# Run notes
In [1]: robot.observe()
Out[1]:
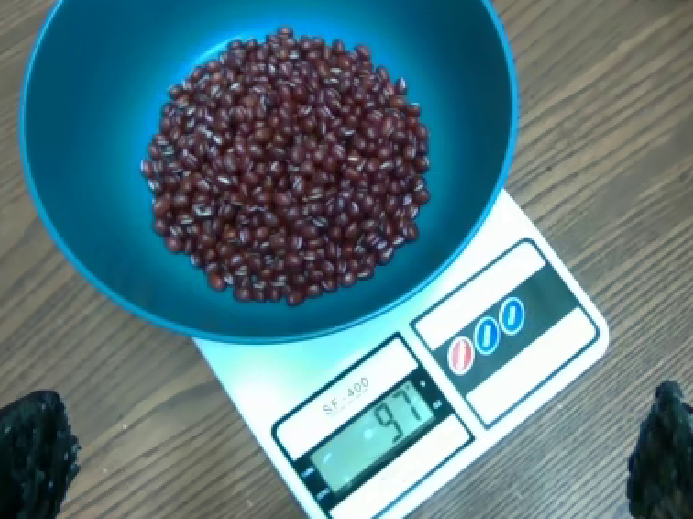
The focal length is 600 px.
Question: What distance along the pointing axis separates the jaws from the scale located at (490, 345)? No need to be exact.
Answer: 0.14 m

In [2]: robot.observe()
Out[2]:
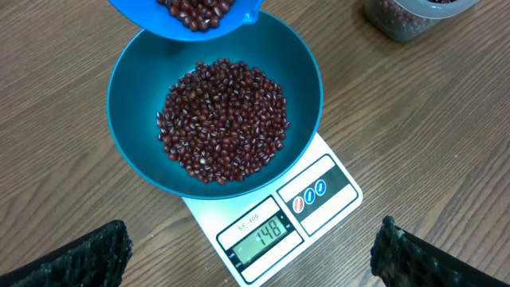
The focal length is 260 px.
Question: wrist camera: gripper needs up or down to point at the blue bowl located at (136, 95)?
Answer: up

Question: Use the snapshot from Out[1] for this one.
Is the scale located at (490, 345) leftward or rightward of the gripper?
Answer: right

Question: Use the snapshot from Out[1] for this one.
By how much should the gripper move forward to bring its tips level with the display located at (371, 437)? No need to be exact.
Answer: 0.11 m

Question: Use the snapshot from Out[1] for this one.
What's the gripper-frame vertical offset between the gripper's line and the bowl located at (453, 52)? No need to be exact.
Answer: up 0.03 m

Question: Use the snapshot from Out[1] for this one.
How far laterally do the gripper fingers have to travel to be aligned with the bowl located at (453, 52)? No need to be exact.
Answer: right 0.04 m

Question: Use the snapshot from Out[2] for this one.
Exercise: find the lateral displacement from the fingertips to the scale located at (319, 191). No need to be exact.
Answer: right 0.07 m

